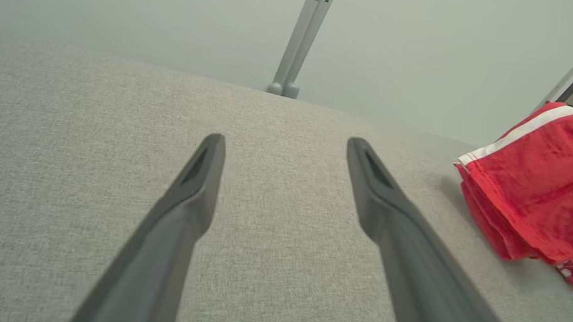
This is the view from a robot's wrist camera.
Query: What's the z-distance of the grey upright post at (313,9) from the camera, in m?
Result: 0.658 m, roughly.
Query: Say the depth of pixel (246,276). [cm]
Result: I'd say 22.4 cm.
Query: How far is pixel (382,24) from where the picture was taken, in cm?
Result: Looks like 72.9 cm.
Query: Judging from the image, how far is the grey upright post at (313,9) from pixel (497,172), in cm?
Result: I'd say 49.7 cm.
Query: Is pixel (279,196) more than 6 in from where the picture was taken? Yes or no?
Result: yes
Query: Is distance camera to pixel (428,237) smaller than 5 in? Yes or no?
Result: yes
